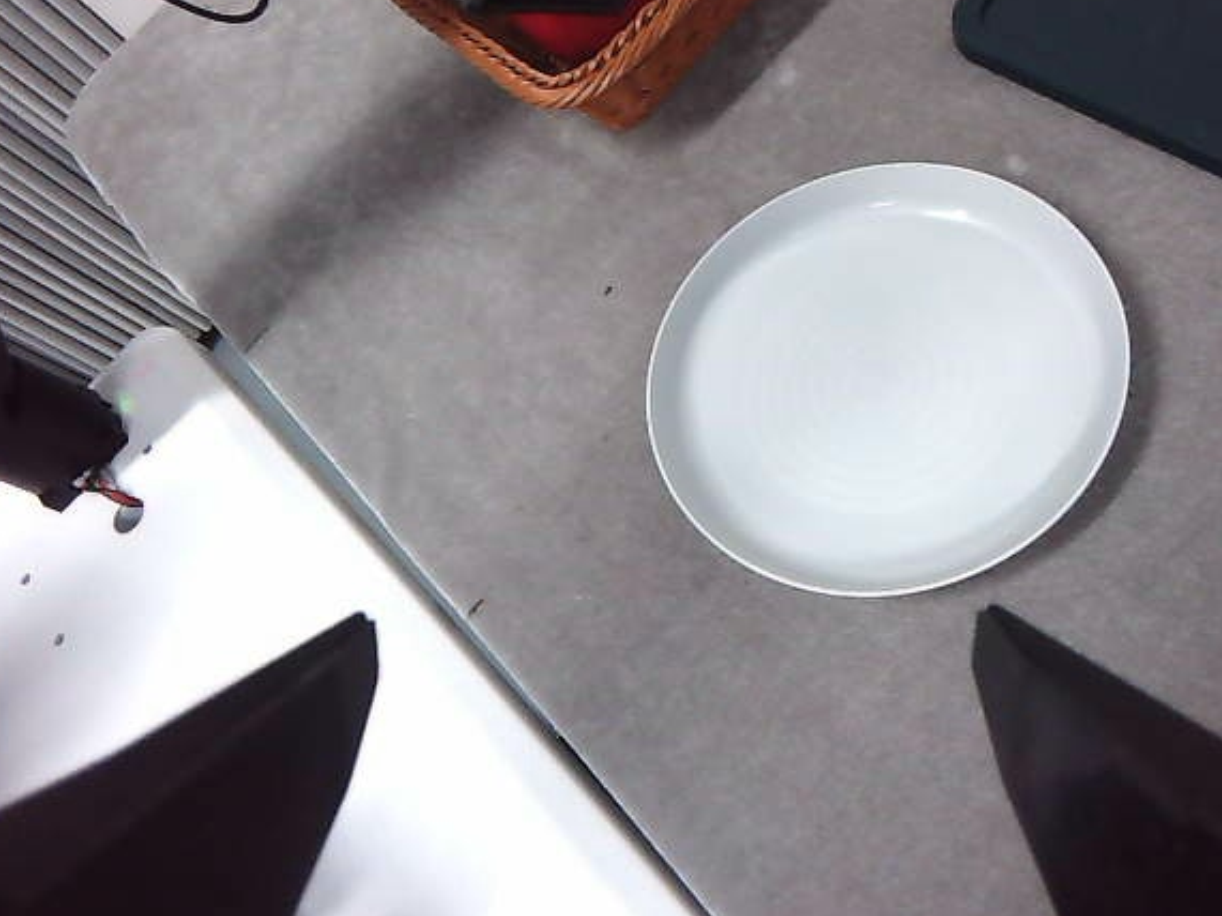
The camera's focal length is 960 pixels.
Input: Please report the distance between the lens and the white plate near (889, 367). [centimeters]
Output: Seen from the camera, the white plate near (889, 367) lies at a depth of 39.0 centimeters.
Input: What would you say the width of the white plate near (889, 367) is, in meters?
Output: Measured across, the white plate near (889, 367) comes to 0.185 meters.
